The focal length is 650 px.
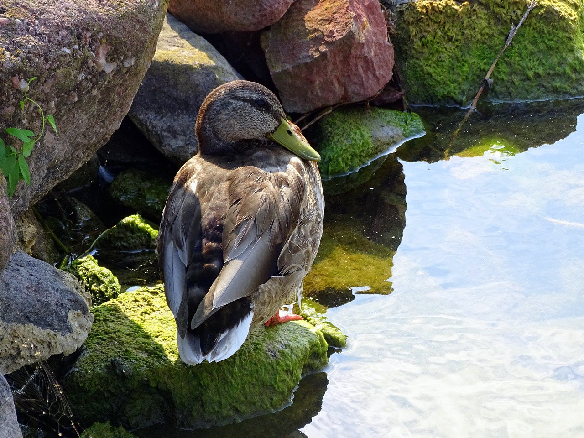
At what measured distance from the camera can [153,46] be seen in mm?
3822

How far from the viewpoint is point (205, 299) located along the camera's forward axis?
2.93 m

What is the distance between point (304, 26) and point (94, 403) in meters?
3.85

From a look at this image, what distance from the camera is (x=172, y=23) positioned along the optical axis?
5953 mm

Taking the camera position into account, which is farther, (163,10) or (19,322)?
(163,10)

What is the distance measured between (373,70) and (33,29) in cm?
377

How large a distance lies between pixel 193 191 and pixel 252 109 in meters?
0.88

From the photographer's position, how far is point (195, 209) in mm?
3418

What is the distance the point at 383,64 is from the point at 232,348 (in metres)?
3.95

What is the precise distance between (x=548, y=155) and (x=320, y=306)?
2724 mm

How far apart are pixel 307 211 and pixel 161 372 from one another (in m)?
1.20

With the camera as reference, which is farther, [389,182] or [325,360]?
[389,182]

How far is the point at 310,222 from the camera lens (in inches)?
149

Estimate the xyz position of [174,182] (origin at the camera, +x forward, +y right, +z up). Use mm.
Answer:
(3869, -695, 217)

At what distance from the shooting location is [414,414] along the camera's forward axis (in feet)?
11.3

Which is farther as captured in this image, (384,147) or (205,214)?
(384,147)

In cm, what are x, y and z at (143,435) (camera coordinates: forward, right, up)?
(337, -76, -112)

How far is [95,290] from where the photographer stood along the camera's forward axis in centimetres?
419

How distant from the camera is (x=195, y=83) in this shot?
5.47 meters

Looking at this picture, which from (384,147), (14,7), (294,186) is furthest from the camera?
(384,147)

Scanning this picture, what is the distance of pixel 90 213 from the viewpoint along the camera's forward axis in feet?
17.4

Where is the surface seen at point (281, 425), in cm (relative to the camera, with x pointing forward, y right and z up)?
(346, -6, -110)

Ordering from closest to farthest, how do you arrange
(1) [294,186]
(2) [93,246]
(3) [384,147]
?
1. (1) [294,186]
2. (2) [93,246]
3. (3) [384,147]
